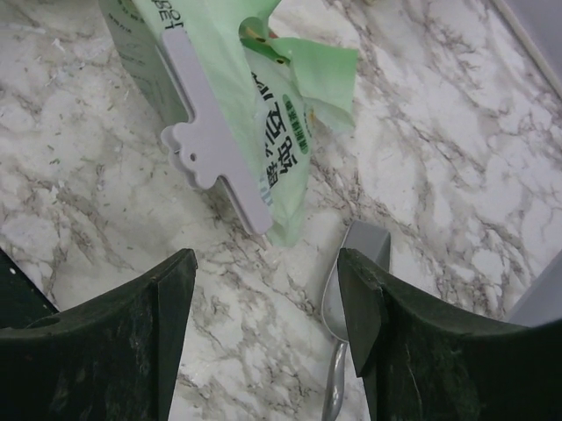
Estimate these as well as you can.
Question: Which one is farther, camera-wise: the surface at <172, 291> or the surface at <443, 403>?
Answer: The surface at <172, 291>

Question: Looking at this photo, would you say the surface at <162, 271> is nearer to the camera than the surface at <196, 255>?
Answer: Yes

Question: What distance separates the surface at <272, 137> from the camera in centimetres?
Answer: Roughly 27.6 centimetres

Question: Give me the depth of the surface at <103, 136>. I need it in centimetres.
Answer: Roughly 37.8 centimetres

